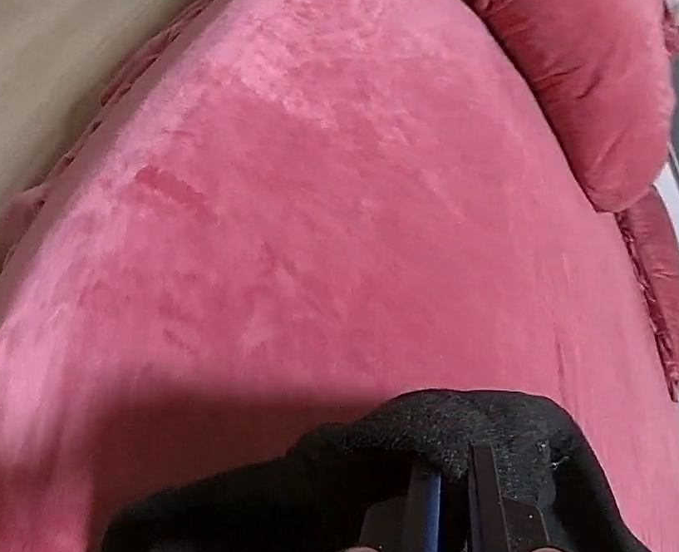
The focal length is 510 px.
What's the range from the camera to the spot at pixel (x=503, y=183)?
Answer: 62.8cm
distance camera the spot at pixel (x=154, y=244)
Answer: 25.4cm
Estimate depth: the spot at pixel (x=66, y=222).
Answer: 23.2cm
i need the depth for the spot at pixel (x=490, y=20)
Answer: 82.6cm
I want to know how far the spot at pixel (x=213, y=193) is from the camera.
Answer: 29.1cm
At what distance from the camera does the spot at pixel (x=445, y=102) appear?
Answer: 57.3cm
